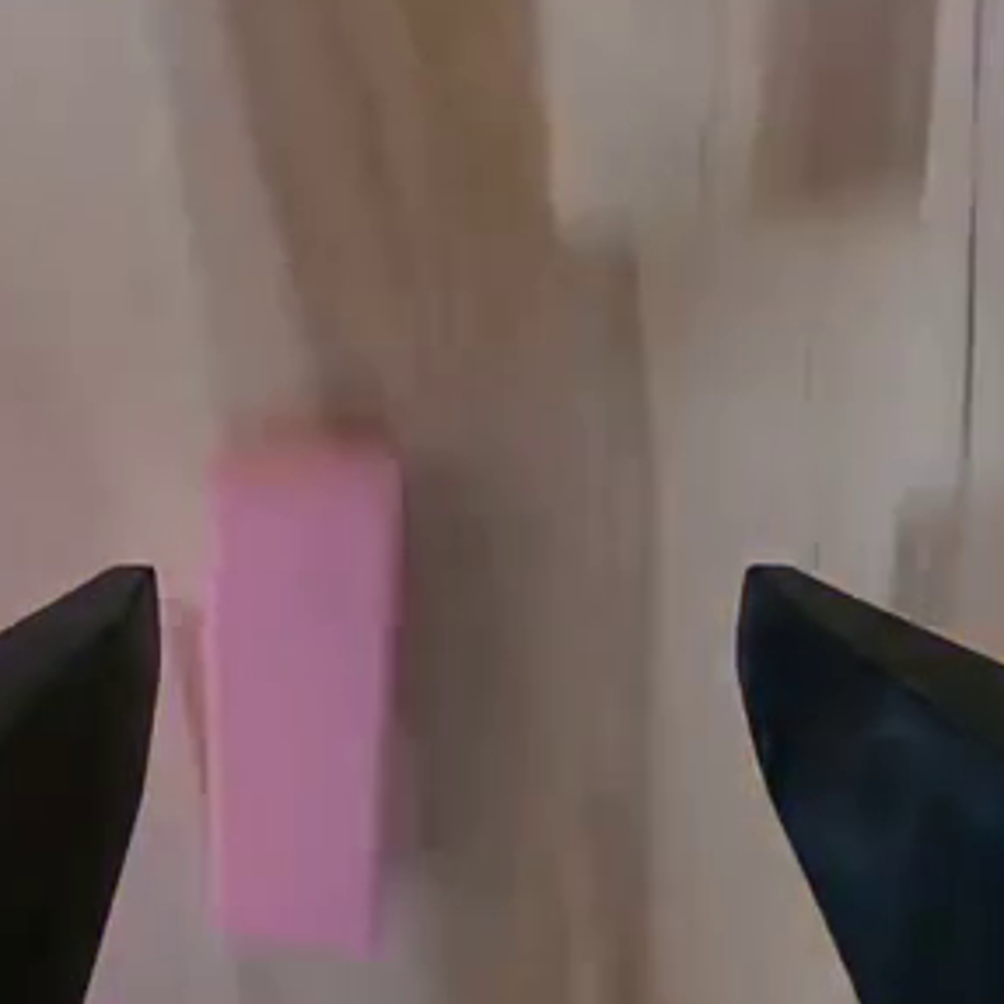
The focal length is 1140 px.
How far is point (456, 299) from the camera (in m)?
0.14
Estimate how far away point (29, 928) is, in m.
0.07
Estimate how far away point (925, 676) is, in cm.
8.0
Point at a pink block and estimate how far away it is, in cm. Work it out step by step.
Location: (299, 676)
Edges: (208, 688), (386, 699)
Size in the image = √((386 - 208)² + (699 - 688)²) = 178 px
True size ≈ 2.3 cm
Distance from the camera = focal length × true size / size in the image = 1140 × 2.3 / 178 = 14.7 cm
